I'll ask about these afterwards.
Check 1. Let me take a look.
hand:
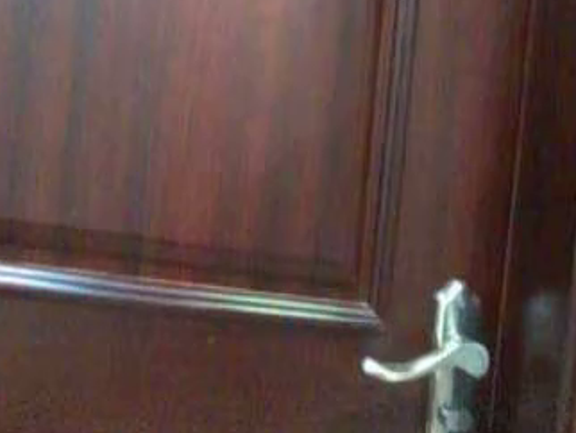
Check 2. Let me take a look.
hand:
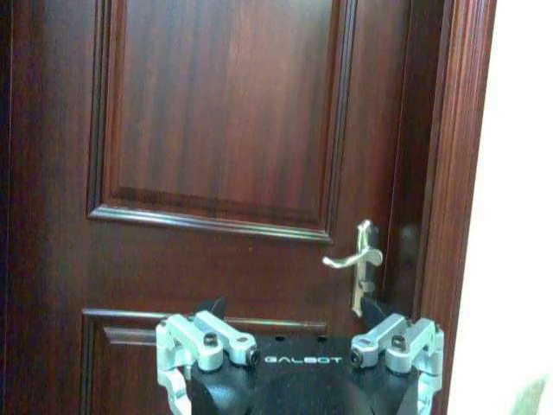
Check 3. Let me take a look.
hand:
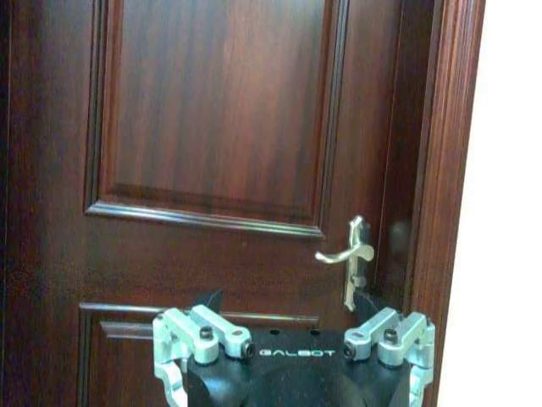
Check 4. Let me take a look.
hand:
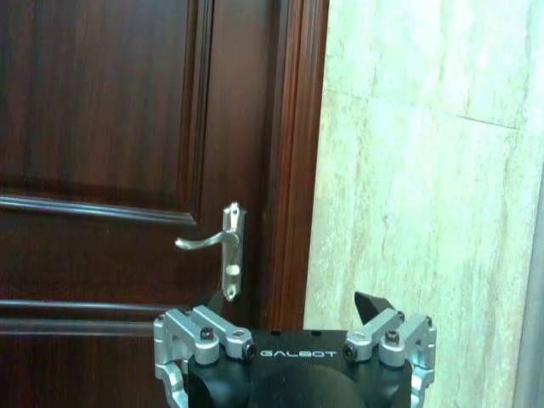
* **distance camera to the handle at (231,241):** 50.6 cm
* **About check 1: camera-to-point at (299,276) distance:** 51.9 cm
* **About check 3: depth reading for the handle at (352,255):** 50.4 cm
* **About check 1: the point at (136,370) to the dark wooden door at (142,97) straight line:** 17.4 cm
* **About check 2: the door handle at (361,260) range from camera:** 50.7 cm
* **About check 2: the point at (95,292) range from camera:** 47.4 cm
